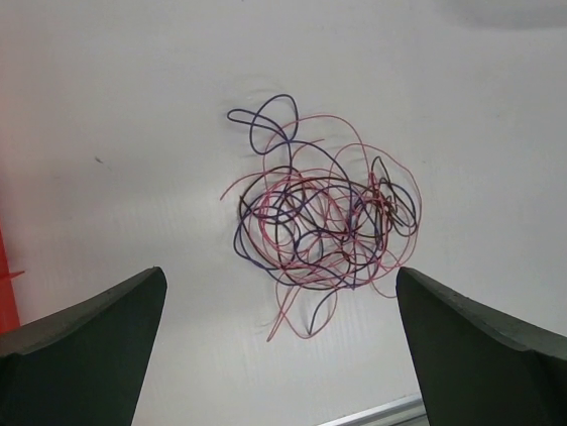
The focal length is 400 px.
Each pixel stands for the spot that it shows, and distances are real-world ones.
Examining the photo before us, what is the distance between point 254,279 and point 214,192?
0.275 feet

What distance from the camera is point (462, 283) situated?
398mm

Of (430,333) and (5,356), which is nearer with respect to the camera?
(5,356)

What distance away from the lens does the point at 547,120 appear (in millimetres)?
407

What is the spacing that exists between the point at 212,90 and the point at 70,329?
0.286 metres

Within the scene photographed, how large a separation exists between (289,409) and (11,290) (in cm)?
25.3

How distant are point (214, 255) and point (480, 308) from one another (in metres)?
0.264

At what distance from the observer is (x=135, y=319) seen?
11.8cm

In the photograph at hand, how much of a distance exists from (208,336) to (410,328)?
24.2cm

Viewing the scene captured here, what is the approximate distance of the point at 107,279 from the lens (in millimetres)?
318

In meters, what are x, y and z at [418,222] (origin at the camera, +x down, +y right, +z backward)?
(0.010, 0.129, -0.386)

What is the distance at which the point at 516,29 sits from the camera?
1.299ft

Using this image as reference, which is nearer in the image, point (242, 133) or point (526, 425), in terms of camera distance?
point (526, 425)

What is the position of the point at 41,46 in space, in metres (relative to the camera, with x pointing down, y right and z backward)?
(-0.130, -0.191, -0.311)

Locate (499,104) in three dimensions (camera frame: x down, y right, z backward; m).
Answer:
(-0.107, 0.213, -0.396)

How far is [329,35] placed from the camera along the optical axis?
0.361 m

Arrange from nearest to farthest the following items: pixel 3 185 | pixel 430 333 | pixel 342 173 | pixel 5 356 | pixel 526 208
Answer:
pixel 5 356
pixel 430 333
pixel 3 185
pixel 342 173
pixel 526 208

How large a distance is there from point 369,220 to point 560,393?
31.6 cm

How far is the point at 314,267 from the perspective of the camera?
1.185 feet

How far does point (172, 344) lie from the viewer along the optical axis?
0.331 meters

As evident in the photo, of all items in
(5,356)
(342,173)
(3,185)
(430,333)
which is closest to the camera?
(5,356)

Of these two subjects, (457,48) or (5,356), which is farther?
(457,48)

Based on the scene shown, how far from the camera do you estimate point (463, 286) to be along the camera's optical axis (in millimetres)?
398
